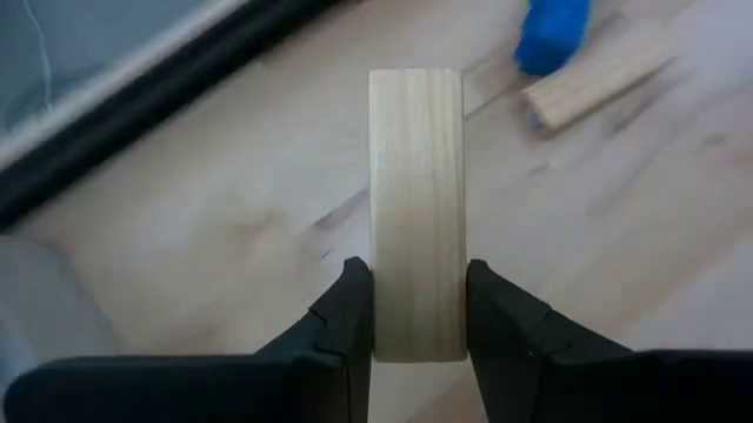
- How far away from the viewer does the pale tan bar @ 414,201 sit?
A) 16 centimeters
B) 40 centimeters
C) 25 centimeters
D) 10 centimeters
- D) 10 centimeters
- The pale tan bar @ 414,201 length?
A) 12 centimeters
B) 19 centimeters
C) 5 centimeters
D) 7 centimeters
- D) 7 centimeters
- Would a 1 centimeter slot accommodate the pale tan bar @ 414,201 widthwise?
A) Yes
B) No
- B) No
